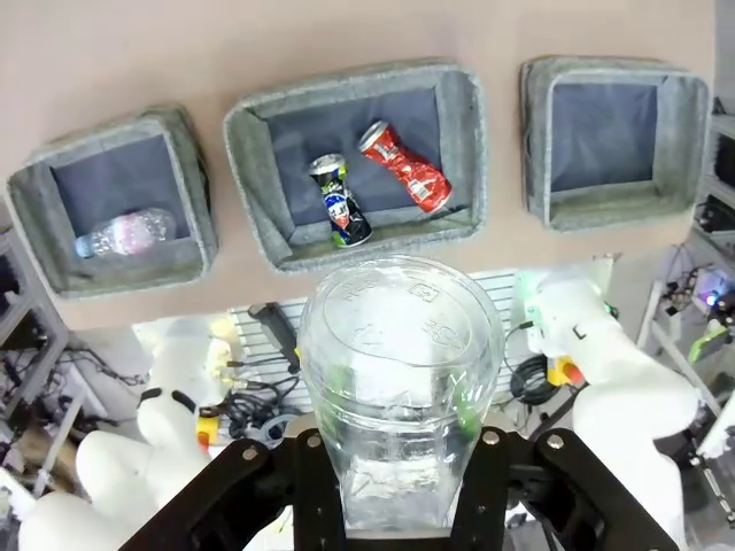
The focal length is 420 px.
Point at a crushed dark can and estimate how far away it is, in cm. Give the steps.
Pixel: (350, 229)
Endpoints: (323, 157), (356, 245)
Size in the image = √((356 - 323)² + (245 - 157)²) = 94 px
Real size ≈ 11.9 cm
Distance from the camera = focal length × real size / size in the image = 420 × 11.9 / 94 = 53.2 cm
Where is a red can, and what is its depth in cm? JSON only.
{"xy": [427, 186], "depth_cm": 50.3}
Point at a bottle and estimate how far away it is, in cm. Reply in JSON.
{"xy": [129, 234], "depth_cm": 49.6}
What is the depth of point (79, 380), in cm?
189.3
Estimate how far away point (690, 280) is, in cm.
182.4
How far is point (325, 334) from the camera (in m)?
0.102
